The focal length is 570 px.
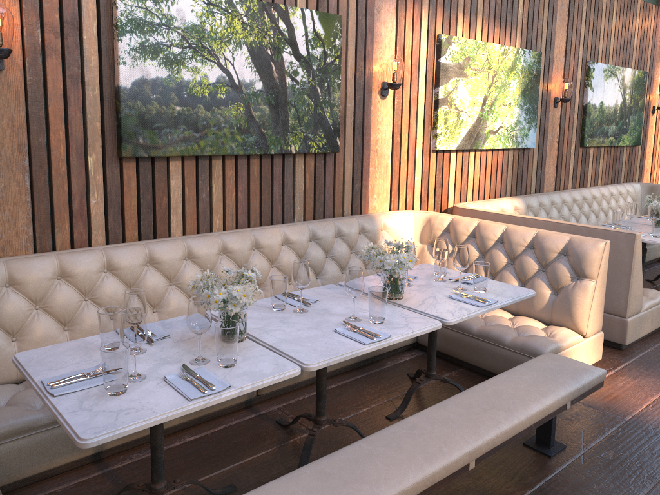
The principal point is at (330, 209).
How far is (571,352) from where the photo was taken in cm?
347

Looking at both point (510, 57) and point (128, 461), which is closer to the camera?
point (128, 461)

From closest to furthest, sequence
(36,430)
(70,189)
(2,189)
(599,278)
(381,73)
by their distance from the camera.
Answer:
(36,430), (2,189), (70,189), (599,278), (381,73)

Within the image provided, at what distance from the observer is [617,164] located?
24.9ft

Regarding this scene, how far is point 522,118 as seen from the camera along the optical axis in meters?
5.85

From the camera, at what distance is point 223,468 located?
2593mm

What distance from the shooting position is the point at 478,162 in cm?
555

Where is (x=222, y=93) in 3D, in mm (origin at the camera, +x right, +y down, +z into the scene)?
(-680, -726, 3592)

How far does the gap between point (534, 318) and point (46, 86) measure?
328cm

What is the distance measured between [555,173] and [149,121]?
4.88 m

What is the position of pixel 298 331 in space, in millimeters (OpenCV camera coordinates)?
(-138, 529, 2460)

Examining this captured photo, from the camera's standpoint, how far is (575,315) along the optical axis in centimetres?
359

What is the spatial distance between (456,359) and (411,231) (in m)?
1.22

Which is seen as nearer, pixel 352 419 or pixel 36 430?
pixel 36 430

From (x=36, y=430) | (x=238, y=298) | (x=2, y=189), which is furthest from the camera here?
(x=2, y=189)

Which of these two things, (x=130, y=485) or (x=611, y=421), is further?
(x=611, y=421)

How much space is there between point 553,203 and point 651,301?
2068 millimetres

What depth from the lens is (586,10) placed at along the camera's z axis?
6548 millimetres

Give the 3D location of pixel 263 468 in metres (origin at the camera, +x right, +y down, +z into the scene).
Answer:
(-0.30, 1.18, 2.60)

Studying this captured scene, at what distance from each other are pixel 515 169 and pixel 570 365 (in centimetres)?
346

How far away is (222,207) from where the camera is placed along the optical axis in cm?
377

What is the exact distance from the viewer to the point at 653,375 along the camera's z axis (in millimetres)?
3670

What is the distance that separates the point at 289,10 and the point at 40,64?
1.63 metres
